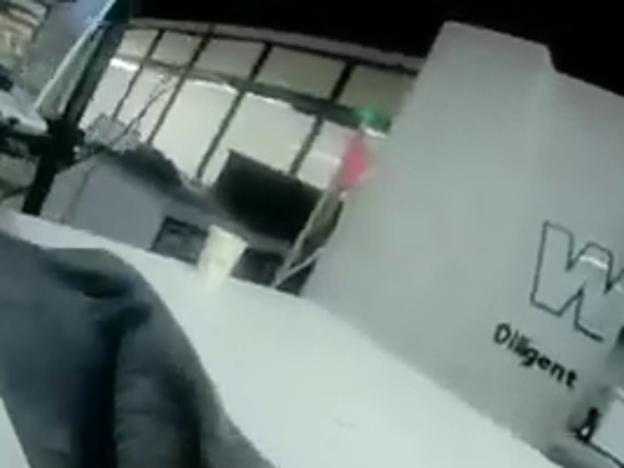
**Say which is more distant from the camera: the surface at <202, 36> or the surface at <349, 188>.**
surface at <202, 36>

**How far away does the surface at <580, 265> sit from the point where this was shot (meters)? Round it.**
2.4

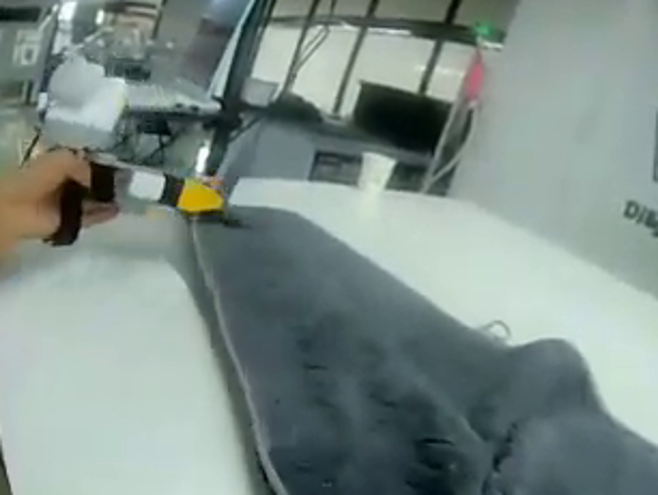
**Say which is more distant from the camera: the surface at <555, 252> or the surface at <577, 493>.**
surface at <555, 252>

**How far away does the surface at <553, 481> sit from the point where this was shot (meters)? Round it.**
0.2

